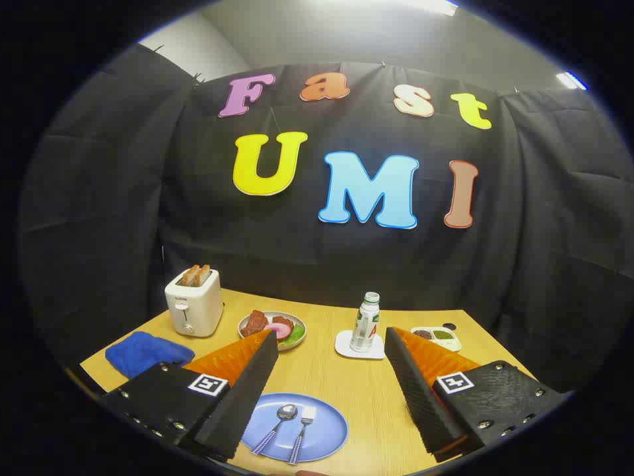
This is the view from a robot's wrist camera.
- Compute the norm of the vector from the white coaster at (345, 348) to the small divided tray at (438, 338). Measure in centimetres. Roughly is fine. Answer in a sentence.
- The Euclidean distance from the white coaster at (345, 348) to the small divided tray at (438, 338) measures 30 cm.
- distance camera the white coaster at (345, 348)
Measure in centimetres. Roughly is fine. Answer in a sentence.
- The white coaster at (345, 348) sits 53 cm from the camera.
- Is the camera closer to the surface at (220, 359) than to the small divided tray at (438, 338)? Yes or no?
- Yes
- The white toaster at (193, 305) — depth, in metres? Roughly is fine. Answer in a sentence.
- The z-distance from the camera to the white toaster at (193, 305) is 0.49 m.
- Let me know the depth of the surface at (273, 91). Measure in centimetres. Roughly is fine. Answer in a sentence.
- The distance between the lens and the surface at (273, 91) is 77 cm.
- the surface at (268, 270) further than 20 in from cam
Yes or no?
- Yes
